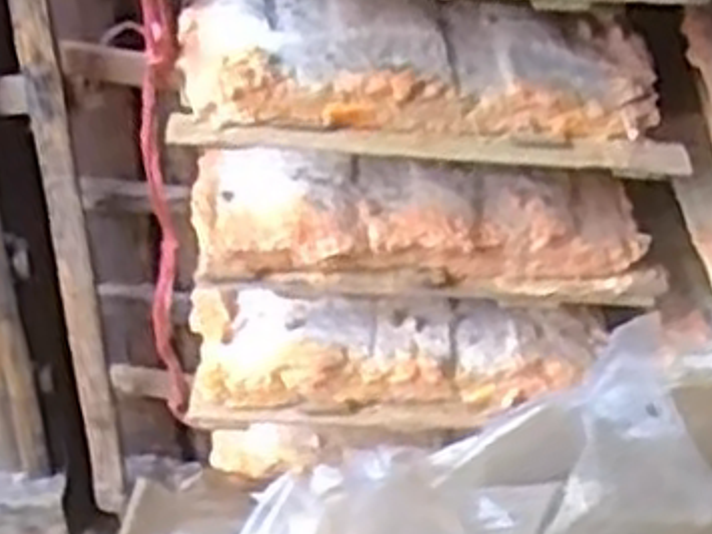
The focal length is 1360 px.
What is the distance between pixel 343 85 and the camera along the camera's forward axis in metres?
0.600

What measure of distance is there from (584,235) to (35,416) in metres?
0.369

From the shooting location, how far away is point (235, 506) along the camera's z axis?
2.494 feet

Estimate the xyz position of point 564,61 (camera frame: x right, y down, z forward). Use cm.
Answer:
(9.8, -9.6, 63.5)

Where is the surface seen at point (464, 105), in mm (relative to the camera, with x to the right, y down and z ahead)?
(49, -72, 610)

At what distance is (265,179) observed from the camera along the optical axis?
68.1cm

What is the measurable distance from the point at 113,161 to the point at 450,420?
0.226 metres

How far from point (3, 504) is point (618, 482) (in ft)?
1.455

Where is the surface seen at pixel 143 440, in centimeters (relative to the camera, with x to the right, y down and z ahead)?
(-13.8, 11.3, 88.5)

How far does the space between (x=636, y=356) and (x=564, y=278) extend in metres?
0.108

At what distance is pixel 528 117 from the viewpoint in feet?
2.020

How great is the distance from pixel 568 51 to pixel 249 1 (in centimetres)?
15.3

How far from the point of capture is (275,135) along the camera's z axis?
2.006ft

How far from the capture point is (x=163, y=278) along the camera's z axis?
0.759 meters

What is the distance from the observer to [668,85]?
68.3 centimetres

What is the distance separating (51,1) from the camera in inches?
26.42

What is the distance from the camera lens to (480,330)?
27.95 inches

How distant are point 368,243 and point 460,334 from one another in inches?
3.59
